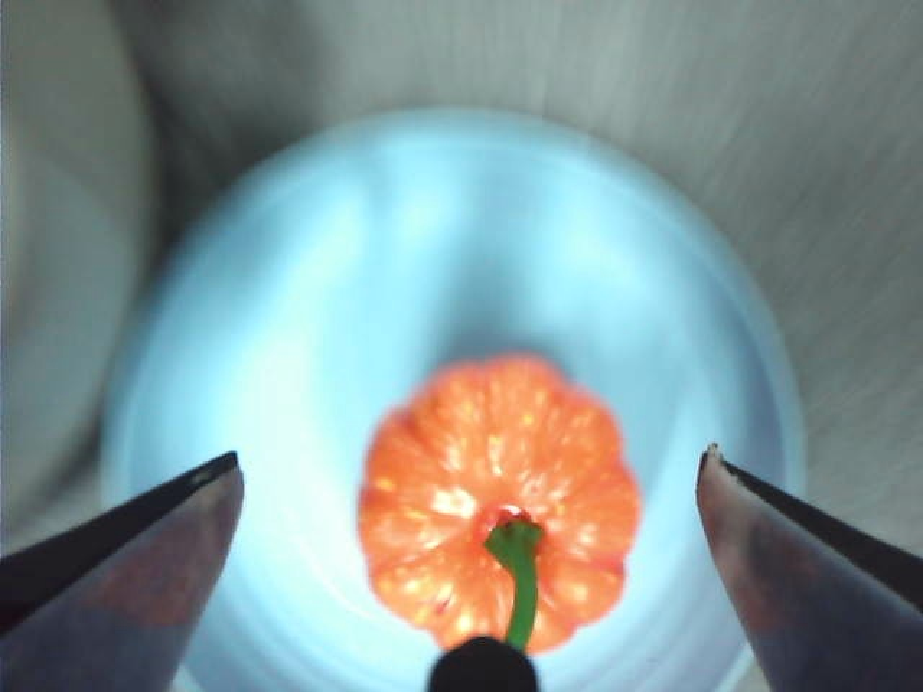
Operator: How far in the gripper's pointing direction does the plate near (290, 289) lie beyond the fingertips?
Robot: Roughly 3.6 inches
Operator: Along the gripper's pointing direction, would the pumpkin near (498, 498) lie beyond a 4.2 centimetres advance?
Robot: No
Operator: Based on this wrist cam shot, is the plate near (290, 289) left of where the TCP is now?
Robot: Yes
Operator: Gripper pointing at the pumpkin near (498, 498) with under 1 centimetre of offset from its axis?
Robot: No
